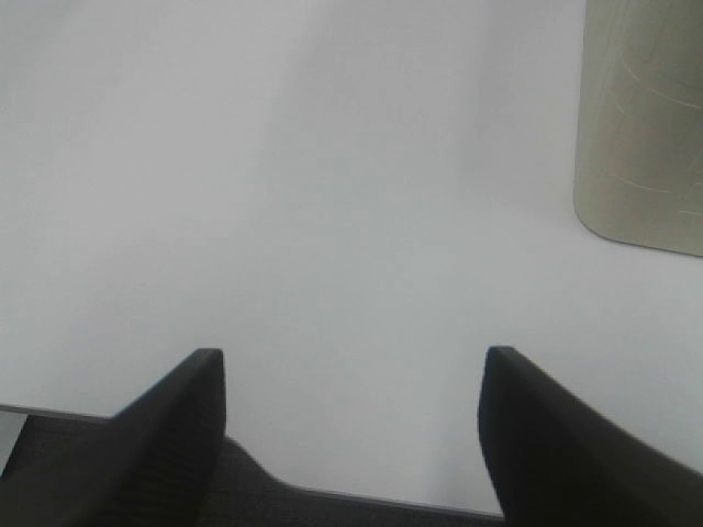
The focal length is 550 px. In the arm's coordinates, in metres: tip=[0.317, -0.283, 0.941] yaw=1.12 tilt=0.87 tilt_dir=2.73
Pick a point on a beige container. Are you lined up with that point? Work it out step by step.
Beige container: pixel (638, 191)
Going straight down, the gripper lands at: (360, 485)
Gap right in the picture: about 0.172 m
Gap up in the picture: about 0.158 m
Picture right, in the arm's axes = (cos(yaw), sin(yaw)) = (cos(1.12), sin(1.12)) = (0.436, 0.900)
Picture up, in the arm's axes = (-sin(yaw), cos(yaw)) = (-0.900, 0.436)
Move = gap right * picture right + gap up * picture up = 0.172 * (0.436, 0.900) + 0.158 * (-0.900, 0.436) = (-0.067, 0.224) m
Goal = tip + move = (0.317, -0.283) + (-0.067, 0.224) = (0.250, -0.059) m
Length of the move = sqrt((-0.067)^2 + 0.224^2) = 0.234 m
Lined up (within 0.02 m)? 0.234 >= 0.02, so no
